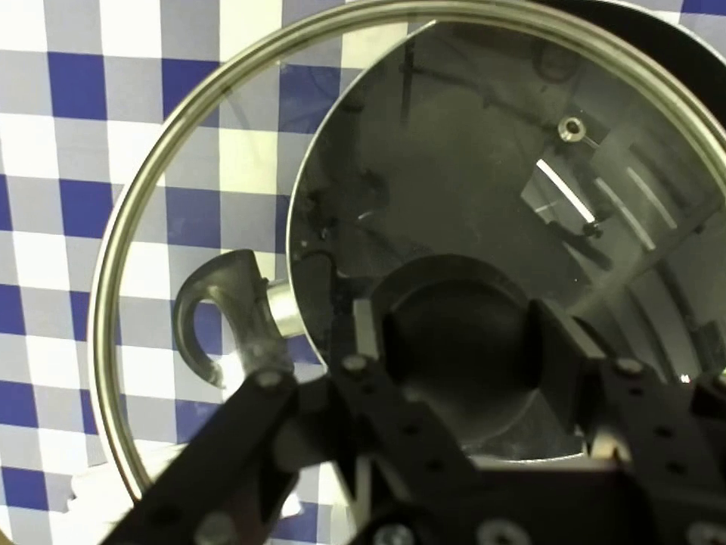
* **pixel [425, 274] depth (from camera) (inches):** 6.5
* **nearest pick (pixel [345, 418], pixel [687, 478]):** pixel [687, 478]
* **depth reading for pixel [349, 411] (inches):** 4.4
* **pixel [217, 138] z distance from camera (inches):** 15.1
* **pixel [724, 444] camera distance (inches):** 4.6
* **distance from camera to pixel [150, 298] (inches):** 16.8
